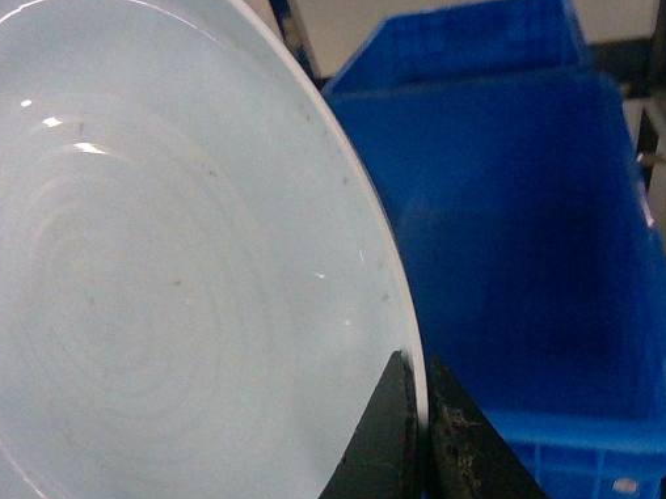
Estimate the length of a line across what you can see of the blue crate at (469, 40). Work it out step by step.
Physical span ~ 33.0 cm
Endpoints: (355, 54), (579, 27)
Span in the image = sqrt((579 - 355)**2 + (54 - 27)**2) = 226 px
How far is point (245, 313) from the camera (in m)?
0.115
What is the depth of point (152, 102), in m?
0.111
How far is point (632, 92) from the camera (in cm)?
95.2
